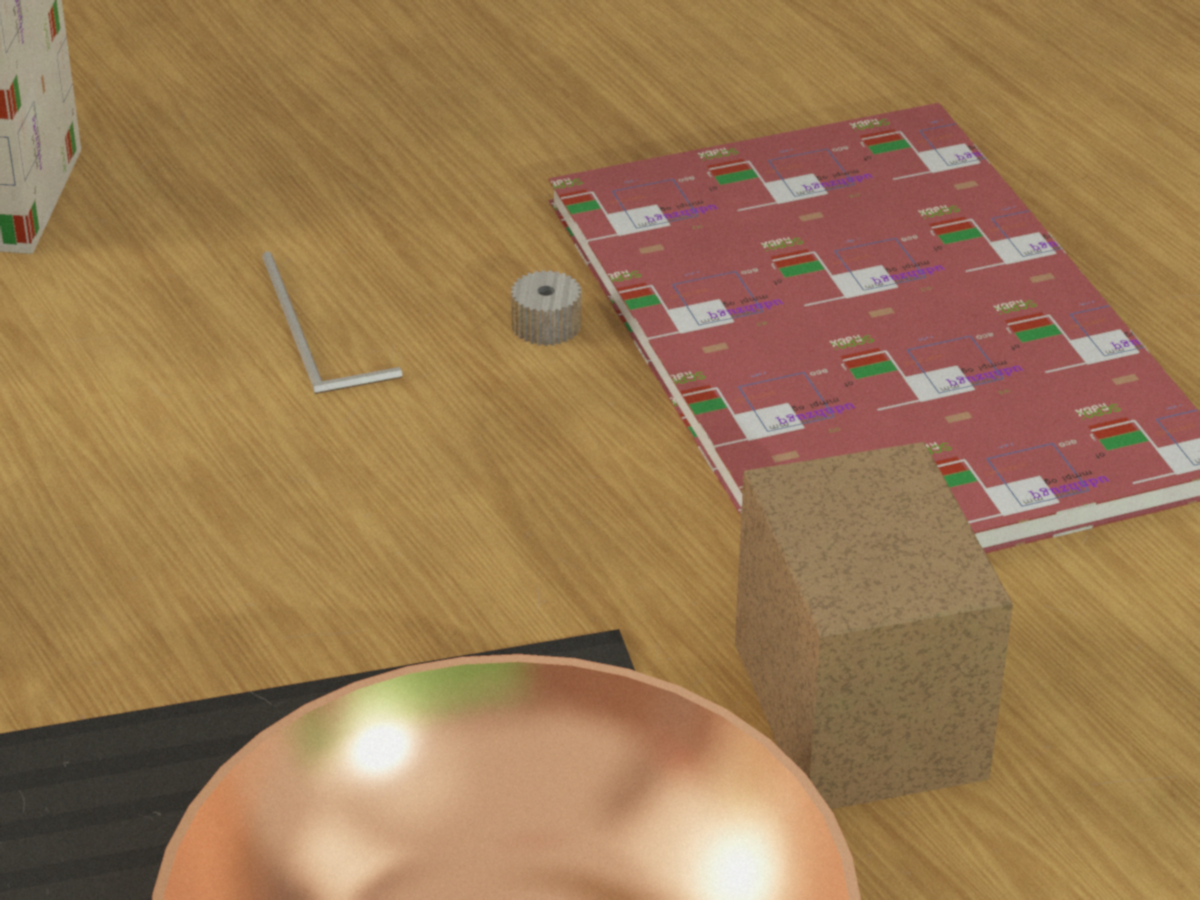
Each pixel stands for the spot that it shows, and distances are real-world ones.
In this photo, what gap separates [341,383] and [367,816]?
22.1 centimetres

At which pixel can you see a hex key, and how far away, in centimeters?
(305, 348), 98.1 centimeters

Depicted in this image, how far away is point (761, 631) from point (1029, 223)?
264 millimetres

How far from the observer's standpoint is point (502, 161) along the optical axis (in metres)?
1.080

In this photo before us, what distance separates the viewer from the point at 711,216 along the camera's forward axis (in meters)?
1.033

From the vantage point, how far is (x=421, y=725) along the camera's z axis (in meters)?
0.795

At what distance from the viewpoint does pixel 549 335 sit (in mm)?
987

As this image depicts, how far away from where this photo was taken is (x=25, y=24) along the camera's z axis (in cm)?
99.9

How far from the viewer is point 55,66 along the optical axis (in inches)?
40.95

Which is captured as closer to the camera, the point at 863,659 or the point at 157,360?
the point at 863,659

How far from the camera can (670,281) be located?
100.1 centimetres

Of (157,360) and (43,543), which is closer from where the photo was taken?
(43,543)

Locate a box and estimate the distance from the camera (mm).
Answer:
(870,624), 773 mm

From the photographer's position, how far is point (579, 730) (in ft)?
2.615

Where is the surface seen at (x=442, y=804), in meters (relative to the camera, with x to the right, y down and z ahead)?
(-0.045, 0.101, 0.794)

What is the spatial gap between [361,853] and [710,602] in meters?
0.158

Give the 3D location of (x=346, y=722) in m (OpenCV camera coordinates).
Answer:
(-0.071, 0.076, 0.787)

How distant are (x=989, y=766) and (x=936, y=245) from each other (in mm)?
260

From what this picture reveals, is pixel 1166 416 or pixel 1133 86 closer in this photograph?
pixel 1166 416
